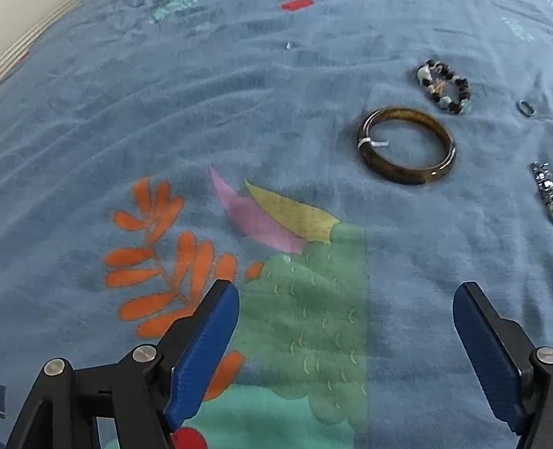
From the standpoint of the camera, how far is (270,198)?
21.8 centimetres

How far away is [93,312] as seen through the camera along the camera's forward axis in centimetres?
19.1

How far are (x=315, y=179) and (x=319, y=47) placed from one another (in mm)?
174

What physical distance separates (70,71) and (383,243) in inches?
16.22

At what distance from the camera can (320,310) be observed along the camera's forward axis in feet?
0.59

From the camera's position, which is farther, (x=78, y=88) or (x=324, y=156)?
(x=78, y=88)

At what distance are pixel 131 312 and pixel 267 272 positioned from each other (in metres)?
0.09

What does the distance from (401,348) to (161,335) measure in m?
0.13

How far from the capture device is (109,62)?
0.33 metres

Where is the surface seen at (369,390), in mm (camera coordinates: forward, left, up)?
(156, -44, -87)

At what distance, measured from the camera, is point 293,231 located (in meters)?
0.21

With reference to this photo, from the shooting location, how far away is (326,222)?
8.17 inches

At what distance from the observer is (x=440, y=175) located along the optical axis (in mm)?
219

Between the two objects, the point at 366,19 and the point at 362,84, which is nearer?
the point at 362,84

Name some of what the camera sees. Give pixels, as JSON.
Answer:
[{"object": "brown bangle", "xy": [404, 146]}]

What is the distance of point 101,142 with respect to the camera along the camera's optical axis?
25.8 centimetres

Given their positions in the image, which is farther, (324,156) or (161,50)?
(161,50)

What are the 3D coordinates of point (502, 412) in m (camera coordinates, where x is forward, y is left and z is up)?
(0.059, -0.050, -0.047)
